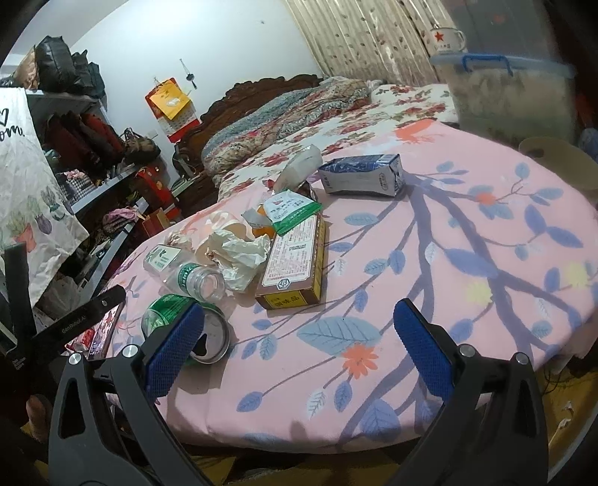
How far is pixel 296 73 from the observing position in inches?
82.08

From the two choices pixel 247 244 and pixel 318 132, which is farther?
pixel 318 132

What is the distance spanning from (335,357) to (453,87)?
30.34 inches

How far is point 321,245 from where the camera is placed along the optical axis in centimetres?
25.3

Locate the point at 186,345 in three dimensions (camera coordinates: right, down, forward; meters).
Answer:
(-0.051, 0.047, 0.087)

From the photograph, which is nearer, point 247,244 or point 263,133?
point 247,244

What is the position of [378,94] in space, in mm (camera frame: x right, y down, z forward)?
(568, -1045, 1332)

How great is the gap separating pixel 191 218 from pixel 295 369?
1.957 ft

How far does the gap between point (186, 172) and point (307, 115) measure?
1.380 m

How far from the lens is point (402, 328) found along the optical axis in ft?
0.319

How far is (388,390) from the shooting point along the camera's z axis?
0.123 meters

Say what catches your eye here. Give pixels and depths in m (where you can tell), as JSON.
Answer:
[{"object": "yellow-edged box", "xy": [295, 261], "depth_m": 0.230}, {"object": "clear bottle", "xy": [194, 279]}]

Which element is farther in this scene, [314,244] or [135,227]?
[135,227]

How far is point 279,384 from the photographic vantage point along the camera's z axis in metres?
0.160

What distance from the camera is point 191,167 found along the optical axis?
6.996 feet

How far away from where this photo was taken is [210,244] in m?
0.262

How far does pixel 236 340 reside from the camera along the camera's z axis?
212 mm

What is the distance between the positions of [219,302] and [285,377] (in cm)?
13.8
